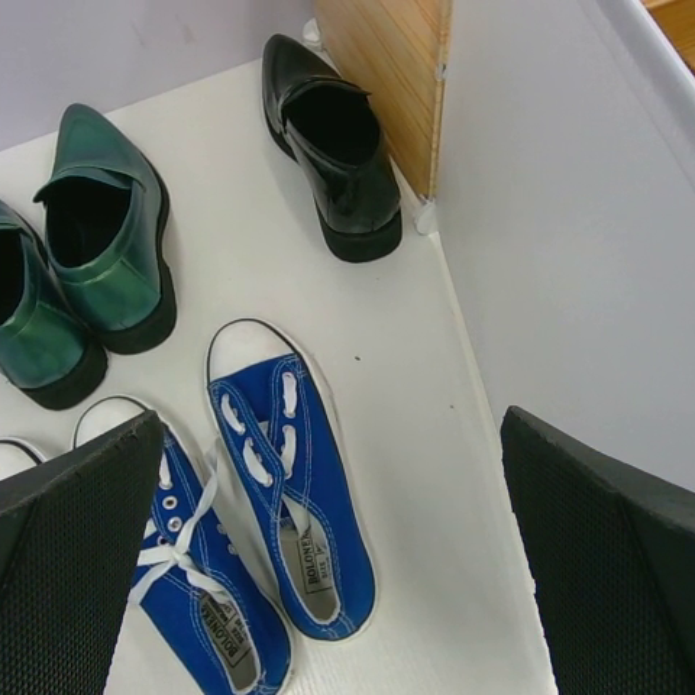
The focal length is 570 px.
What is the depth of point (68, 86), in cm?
61.9
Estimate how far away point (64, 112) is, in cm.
63.9
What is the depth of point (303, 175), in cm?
58.3
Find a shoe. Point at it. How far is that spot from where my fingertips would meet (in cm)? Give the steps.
Where the fingertips would meet: pixel (327, 421), depth ≈ 14.9 cm
Shoe: pixel (320, 119), depth ≈ 51.0 cm
Ahead = object depth - fingertip depth = 51.0 - 14.9 = 36.1 cm
Right of the fingertips ≈ -1.0 cm
Down from the fingertips ≈ -22.7 cm
Straight-line distance = √(ahead² + right² + down²) = √(36.1² + (-1.0)² + (-22.7)²) = 42.7 cm
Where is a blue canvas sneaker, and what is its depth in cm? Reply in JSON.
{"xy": [196, 590], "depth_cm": 36.0}
